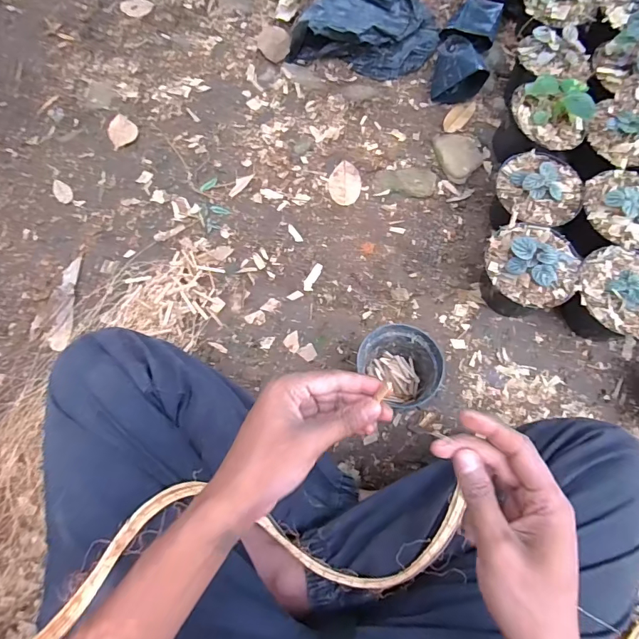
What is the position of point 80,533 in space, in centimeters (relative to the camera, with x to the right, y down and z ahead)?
(-23.0, 20.4, 46.2)

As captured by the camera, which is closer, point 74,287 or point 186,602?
point 186,602

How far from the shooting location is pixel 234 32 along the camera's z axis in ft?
3.18

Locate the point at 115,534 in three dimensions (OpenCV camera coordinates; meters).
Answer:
(-0.196, 0.205, 0.459)

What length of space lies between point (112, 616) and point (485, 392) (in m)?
0.56

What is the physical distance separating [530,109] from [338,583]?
777mm

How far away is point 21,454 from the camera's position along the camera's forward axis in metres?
0.69

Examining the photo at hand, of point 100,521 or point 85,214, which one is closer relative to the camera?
point 100,521

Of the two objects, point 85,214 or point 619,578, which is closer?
point 619,578

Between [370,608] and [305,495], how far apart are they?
0.14 meters

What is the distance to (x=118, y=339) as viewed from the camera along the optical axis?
530 millimetres

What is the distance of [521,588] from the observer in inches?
10.89

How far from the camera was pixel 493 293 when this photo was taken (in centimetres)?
71.4

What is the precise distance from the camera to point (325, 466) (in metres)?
0.58

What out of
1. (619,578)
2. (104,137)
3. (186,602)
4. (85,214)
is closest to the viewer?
(186,602)

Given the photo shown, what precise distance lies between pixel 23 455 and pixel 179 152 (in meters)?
0.59

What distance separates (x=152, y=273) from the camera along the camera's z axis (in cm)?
77.7

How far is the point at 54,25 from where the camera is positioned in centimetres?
112.0

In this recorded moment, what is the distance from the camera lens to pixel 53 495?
1.591 ft

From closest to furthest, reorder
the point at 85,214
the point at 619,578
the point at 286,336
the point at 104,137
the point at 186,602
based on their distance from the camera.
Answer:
the point at 186,602 < the point at 619,578 < the point at 286,336 < the point at 85,214 < the point at 104,137

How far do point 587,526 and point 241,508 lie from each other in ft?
1.08

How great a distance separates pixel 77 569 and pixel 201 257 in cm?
48.0

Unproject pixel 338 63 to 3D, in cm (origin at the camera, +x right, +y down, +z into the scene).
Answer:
(4.3, -57.3, 89.7)
